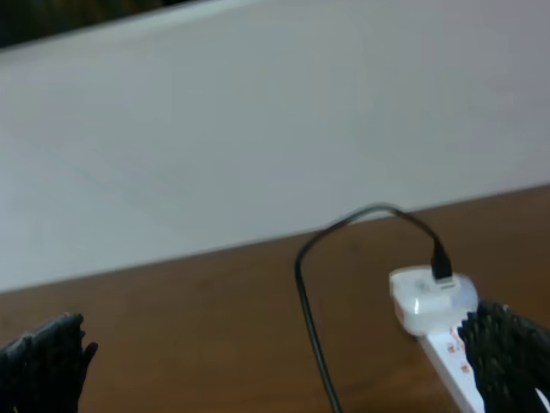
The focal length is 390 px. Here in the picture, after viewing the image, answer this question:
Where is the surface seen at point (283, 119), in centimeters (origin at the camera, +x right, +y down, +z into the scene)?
(1.3, -13.3, 59.3)

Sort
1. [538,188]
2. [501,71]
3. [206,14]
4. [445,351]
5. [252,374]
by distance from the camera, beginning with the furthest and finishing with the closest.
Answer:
[538,188] > [501,71] > [206,14] > [252,374] > [445,351]

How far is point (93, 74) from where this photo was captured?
0.556 metres

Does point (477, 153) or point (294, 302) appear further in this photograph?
point (477, 153)

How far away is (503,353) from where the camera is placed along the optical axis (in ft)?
0.276

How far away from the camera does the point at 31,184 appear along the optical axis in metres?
0.607

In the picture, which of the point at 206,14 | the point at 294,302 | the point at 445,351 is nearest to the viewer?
the point at 445,351

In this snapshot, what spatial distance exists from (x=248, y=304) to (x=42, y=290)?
0.396m

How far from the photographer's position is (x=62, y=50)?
54.3 centimetres

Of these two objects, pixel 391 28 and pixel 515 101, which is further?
pixel 515 101

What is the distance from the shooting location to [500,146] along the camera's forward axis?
0.627 metres

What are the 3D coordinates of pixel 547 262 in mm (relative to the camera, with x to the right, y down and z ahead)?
(314, 65, 453)

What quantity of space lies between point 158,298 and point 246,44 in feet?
1.265

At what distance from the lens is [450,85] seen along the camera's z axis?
23.26 inches

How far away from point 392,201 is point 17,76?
608 millimetres

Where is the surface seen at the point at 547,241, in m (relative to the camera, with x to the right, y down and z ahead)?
(0.341, 0.044, 0.493)

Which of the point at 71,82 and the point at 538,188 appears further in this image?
the point at 538,188

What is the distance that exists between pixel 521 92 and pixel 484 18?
129 millimetres

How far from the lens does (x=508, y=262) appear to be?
46.7cm

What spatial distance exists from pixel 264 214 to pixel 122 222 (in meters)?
0.235

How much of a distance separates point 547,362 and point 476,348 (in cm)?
2.5

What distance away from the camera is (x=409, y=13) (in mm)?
554

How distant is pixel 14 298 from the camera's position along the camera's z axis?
64.1 cm
